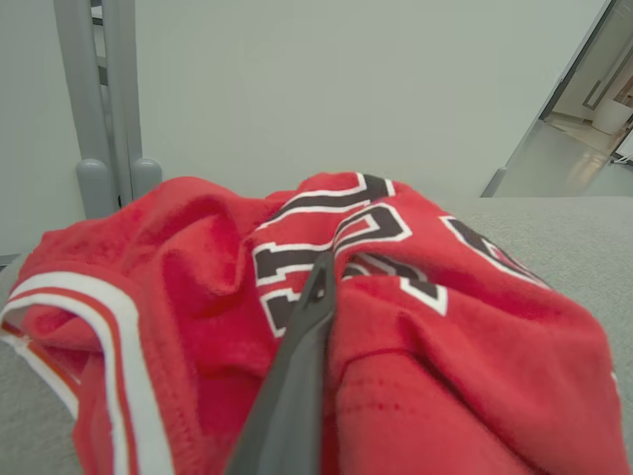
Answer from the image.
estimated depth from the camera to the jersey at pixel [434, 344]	66 millimetres
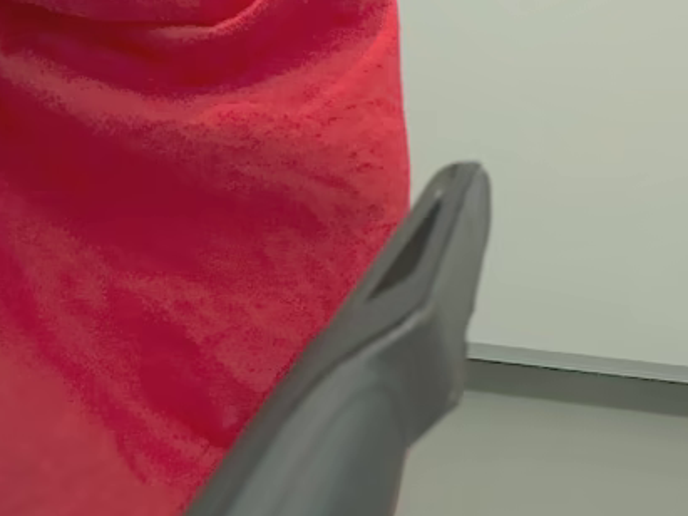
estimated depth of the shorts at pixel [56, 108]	172 millimetres
